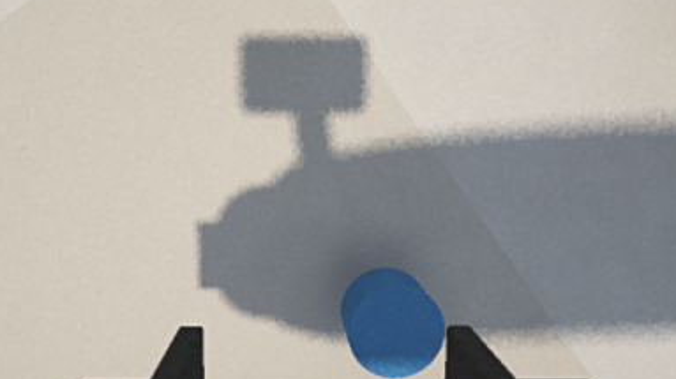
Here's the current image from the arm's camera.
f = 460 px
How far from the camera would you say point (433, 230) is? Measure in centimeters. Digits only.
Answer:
24.1
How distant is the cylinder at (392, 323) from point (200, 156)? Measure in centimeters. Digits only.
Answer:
12.2
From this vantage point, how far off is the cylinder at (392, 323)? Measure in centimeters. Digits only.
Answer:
21.6
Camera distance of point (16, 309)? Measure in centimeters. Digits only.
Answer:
22.0
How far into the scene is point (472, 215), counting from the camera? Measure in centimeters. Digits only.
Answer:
24.2
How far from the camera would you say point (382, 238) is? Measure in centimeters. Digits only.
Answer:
23.8
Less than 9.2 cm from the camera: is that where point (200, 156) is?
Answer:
No
